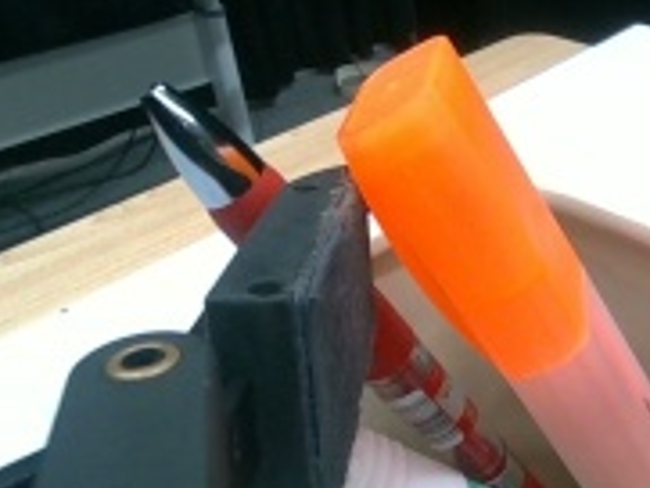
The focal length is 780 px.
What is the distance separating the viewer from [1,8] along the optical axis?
1.54 metres

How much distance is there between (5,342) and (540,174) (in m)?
0.23

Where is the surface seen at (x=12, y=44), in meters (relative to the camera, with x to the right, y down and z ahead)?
(-0.543, -0.355, 1.569)

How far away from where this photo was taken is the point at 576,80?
446 mm

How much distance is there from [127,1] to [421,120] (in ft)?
5.53

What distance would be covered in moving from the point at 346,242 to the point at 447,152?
1.7 cm

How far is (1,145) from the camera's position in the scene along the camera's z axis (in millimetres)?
1614

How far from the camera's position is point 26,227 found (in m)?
1.83

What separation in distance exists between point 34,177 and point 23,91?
17.68 inches

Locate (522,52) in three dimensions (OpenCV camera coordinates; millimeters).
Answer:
(140, -137, 544)

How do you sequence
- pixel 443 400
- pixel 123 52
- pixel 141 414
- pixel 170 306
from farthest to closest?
pixel 123 52, pixel 170 306, pixel 443 400, pixel 141 414

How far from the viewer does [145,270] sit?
33.9cm

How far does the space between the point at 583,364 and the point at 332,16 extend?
227.2cm

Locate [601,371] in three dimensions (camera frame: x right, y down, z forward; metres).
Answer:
(0.035, 0.016, 0.094)

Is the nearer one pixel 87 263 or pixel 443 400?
pixel 443 400

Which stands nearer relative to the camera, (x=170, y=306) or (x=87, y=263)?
(x=170, y=306)

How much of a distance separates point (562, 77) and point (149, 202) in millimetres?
242

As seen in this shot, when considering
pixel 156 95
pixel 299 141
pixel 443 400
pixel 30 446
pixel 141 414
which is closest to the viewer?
pixel 141 414

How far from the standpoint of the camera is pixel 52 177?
79.32 inches

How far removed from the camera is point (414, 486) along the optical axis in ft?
0.40

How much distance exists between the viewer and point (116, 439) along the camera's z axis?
68mm

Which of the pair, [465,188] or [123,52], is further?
[123,52]

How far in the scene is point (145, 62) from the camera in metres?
1.73
